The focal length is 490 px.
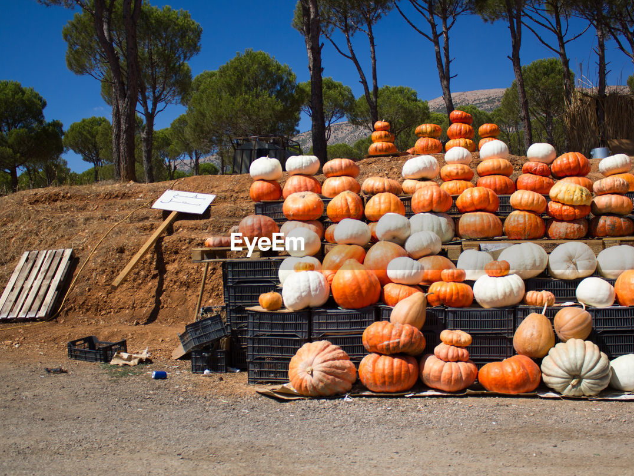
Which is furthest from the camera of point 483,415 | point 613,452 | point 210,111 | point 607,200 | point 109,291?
point 210,111

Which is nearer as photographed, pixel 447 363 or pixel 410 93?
pixel 447 363

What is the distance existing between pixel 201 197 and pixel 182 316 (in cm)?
228

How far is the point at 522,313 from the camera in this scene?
15.1ft

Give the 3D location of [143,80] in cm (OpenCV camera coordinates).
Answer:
(-684, -620, 1955)

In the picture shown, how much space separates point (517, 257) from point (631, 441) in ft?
7.09

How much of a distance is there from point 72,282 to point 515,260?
6.81 metres

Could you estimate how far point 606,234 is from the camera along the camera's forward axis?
609cm

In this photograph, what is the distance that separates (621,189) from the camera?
6.16 meters

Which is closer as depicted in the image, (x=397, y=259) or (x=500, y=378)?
(x=500, y=378)

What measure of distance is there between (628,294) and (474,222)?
205 cm

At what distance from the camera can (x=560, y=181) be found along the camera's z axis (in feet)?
21.1

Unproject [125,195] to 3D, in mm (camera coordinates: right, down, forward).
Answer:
(-3967, -872, 10281)

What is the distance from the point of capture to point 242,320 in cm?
562

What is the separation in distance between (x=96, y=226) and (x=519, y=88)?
10.9 m

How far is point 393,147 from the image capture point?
1070cm

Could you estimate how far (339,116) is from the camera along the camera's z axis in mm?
26503

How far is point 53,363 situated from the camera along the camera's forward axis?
5923 millimetres

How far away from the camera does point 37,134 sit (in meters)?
20.8

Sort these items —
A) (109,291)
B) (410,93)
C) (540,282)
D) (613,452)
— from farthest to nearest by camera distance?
(410,93), (109,291), (540,282), (613,452)

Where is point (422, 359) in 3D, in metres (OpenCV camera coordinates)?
(0.98, 1.14, 4.57)

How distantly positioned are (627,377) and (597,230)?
2.47 metres
